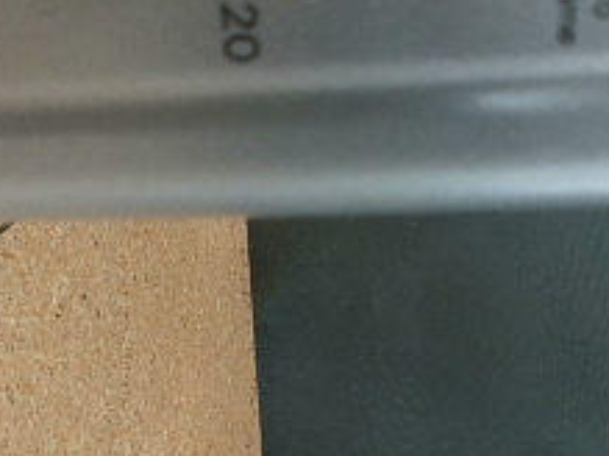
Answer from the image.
- distant one of pixel <540, 18>, pixel <90, 298>: pixel <90, 298>
- distant one of pixel <546, 432>, pixel <187, 40>: pixel <546, 432>
- distant one of pixel <538, 218>, pixel <426, 29>: pixel <538, 218>
- distance camera to pixel <460, 184> (centimetres): 6.3
